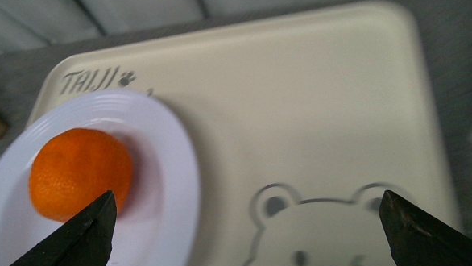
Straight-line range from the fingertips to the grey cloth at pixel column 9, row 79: 0.444 meters.
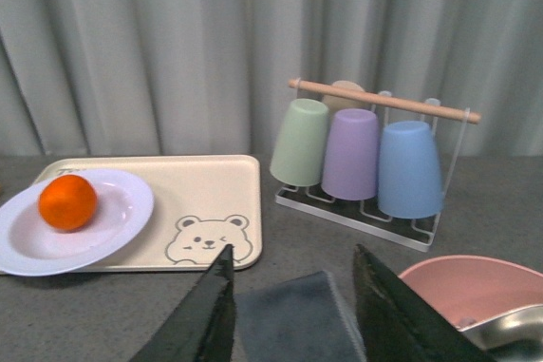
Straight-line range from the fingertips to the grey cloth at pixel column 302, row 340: 0.327 meters.
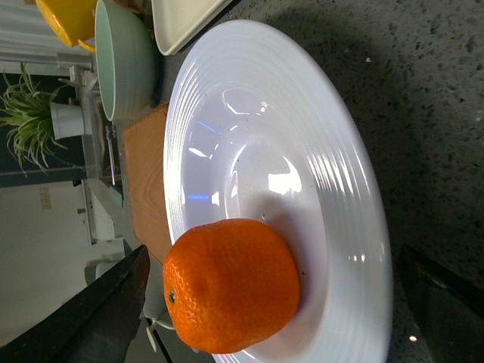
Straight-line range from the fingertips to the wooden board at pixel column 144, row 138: 0.355 meters.
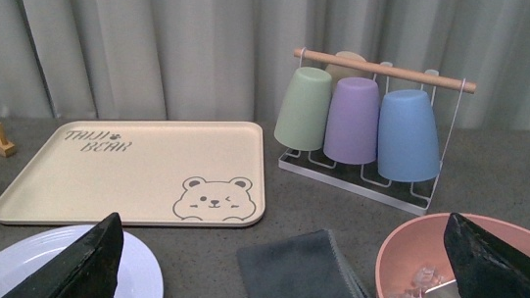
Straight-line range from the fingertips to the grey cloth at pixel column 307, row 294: 0.357 meters.
